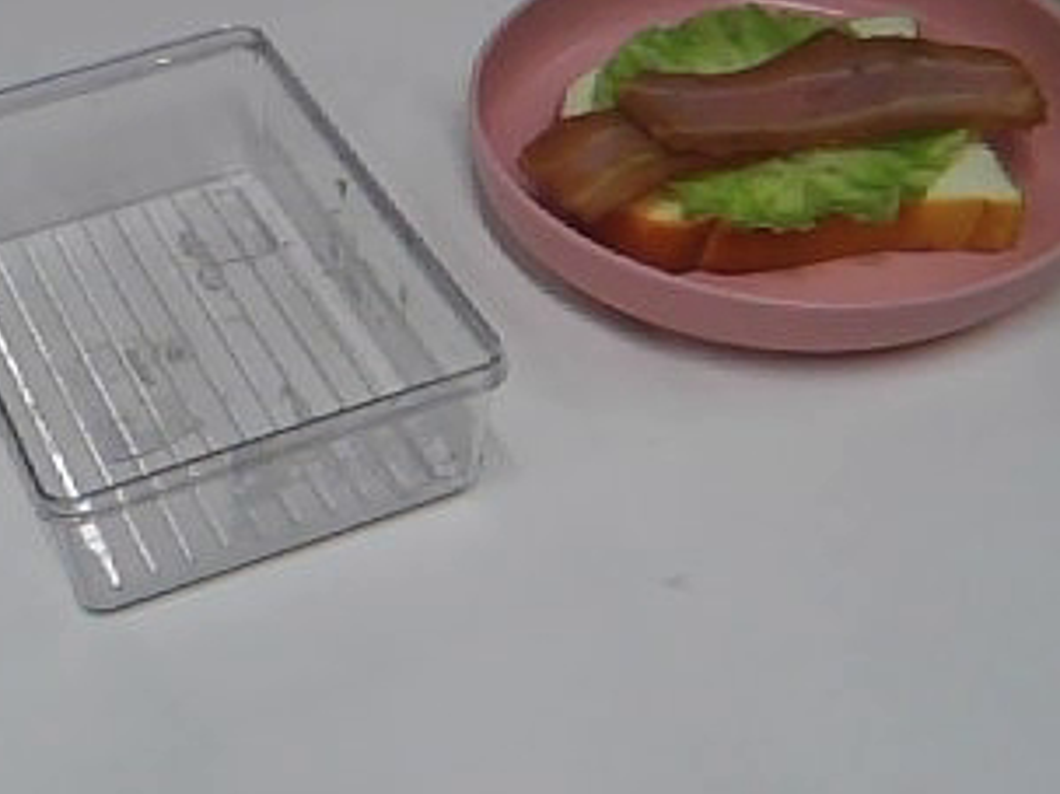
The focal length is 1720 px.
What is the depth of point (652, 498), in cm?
49.1
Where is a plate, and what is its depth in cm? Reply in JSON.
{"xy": [879, 302], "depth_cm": 50.0}
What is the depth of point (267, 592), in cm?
47.6
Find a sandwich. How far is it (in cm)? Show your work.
Location: (753, 138)
Endpoints: (536, 138), (1002, 138)
Span in pixels = 1002 − 536 = 466 px
True span ≈ 14.9 cm
Distance from the camera = focal length × true span / span in pixels = 1720 × 14.9 / 466 = 55.0 cm
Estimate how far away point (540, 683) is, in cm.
45.0
